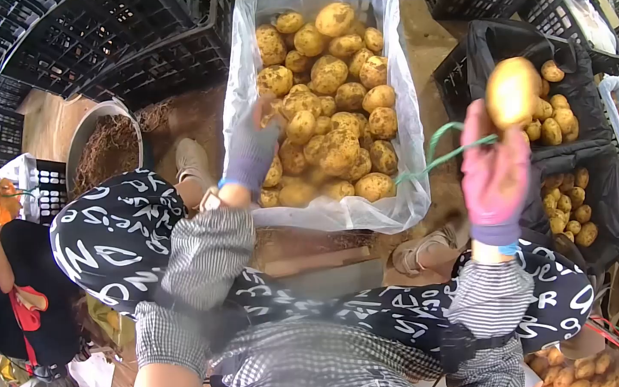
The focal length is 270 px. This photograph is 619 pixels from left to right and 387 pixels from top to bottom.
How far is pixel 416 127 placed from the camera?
423mm

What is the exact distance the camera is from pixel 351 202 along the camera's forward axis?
1.422ft

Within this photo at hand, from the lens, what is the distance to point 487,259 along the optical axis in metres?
0.258

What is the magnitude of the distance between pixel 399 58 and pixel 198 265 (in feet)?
1.551

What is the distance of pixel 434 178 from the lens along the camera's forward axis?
732mm

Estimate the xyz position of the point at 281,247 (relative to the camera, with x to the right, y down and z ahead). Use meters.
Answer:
(-0.078, 0.148, 0.721)

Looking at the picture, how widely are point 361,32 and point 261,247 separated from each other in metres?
0.605

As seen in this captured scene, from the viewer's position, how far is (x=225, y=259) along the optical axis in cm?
29.7

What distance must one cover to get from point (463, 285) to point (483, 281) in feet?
0.088

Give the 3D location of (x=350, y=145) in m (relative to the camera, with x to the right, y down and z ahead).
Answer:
(0.071, -0.085, 0.458)

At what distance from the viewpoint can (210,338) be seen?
1.153 ft

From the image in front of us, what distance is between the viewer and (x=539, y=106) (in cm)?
53.2

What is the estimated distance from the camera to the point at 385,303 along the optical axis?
0.413 metres

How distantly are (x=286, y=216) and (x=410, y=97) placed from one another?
0.966 ft

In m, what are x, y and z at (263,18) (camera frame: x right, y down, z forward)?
(-0.115, -0.409, 0.520)

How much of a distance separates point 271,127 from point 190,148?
461 mm

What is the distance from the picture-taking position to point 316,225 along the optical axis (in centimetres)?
40.9
